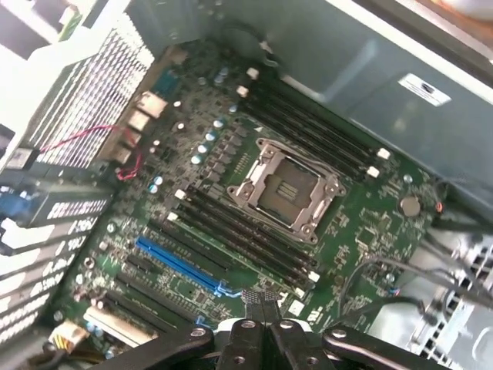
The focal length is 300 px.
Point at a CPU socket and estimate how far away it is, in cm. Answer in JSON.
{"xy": [288, 189], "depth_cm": 30.7}
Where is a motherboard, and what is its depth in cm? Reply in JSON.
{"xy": [259, 192], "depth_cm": 29.8}
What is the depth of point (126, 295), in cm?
30.2
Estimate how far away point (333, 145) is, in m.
0.308
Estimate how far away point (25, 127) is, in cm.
15.3
